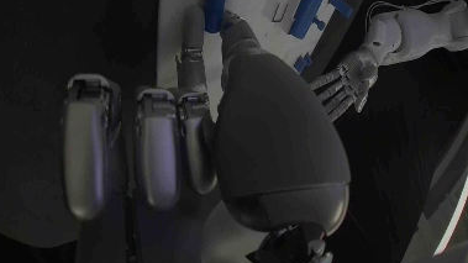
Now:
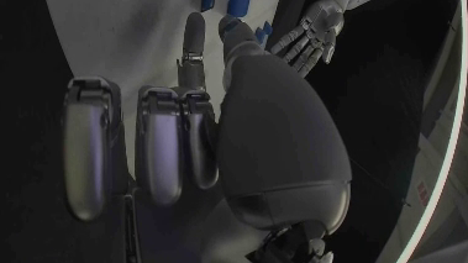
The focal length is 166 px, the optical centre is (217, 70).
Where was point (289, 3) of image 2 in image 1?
[327, 43]
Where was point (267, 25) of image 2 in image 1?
[307, 56]
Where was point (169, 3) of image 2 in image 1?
[250, 2]
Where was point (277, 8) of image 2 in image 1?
[317, 42]
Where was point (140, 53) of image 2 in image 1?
[215, 36]
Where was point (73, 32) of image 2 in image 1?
out of view
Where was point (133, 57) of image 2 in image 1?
[209, 37]
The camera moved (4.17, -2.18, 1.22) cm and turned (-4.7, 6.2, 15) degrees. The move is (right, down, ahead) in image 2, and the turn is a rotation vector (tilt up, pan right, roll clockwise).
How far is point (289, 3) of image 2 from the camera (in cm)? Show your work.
In image 1: (327, 43)
Lens distortion: too large to triangulate
Depth by eye ≈ 45.5 cm
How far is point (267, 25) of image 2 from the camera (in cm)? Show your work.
In image 1: (307, 56)
Lens distortion: too large to triangulate
Depth by eye ≈ 32.8 cm
